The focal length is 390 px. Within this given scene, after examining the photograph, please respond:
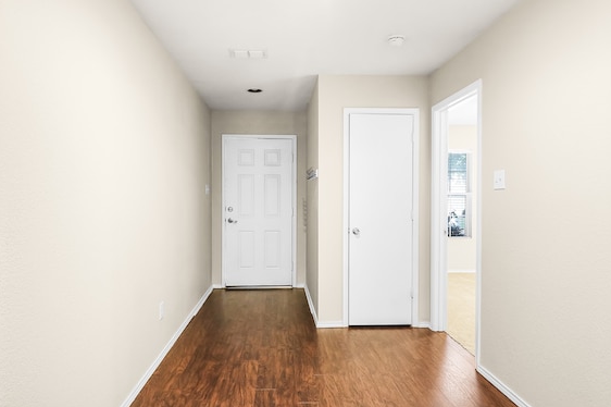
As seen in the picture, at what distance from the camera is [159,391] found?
2.42 meters

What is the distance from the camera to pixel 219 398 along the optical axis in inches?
92.4

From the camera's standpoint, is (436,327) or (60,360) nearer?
(60,360)

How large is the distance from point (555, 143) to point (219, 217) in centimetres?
415

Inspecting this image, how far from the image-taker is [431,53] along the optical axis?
10.5ft

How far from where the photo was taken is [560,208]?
2079 millimetres

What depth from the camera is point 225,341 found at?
335 centimetres

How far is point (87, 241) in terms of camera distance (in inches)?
69.3

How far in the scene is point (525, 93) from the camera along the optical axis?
2.36 meters

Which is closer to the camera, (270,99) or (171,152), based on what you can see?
(171,152)

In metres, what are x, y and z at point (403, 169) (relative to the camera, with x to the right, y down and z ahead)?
(0.95, -0.33, 3.81)

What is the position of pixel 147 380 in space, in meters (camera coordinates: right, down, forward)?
(-1.05, 1.17, 2.55)

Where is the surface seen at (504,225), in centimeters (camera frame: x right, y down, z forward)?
(128, 14, 256)

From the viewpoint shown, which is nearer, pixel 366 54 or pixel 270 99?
pixel 366 54

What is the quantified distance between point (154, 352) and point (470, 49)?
10.5 feet

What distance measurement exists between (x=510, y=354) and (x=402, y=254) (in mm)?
1453

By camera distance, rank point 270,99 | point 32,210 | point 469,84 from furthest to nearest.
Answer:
point 270,99, point 469,84, point 32,210

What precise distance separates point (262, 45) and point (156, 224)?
1563 mm

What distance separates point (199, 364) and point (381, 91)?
2.87m

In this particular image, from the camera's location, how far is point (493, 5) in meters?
2.42

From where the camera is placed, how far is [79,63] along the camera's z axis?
1698mm

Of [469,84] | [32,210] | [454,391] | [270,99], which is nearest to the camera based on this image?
[32,210]

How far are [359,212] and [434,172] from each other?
0.80m
